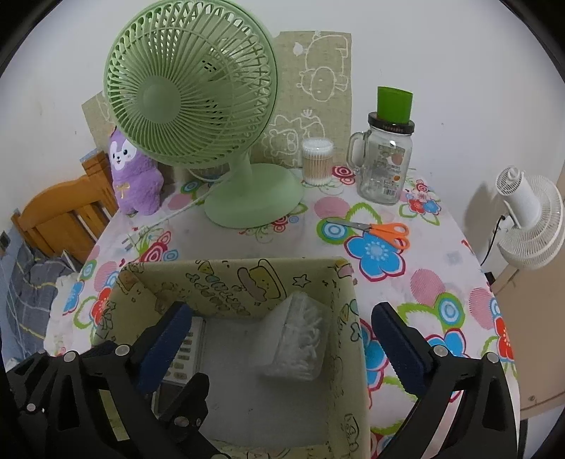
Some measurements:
[request] Does the camera see the spot at (349, 121) from a shorter distance than the spot at (216, 271)?
[reply] No
[request] Does the camera see the spot at (202, 356) from a shorter distance than the spot at (275, 133)?
[reply] Yes
[request] Does the camera see the spot at (305, 80) from a shorter distance than the spot at (388, 273)?
[reply] No
[request] How far back from the lens is the spot at (256, 297)? [centimetres]
[reply] Approx. 18 cm
[request] If I drew a straight line from the spot at (349, 121) to the spot at (275, 133), how long would it be? [centimetres]
[reply] Approx. 15 cm
[request] The spot at (256, 297) from the spot at (216, 271), distance? [centimetres]
[reply] Approx. 4 cm
[request] Estimate the real-world distance between the spot at (305, 80) and the spot at (388, 273). [centimetres]
[reply] Approx. 35 cm
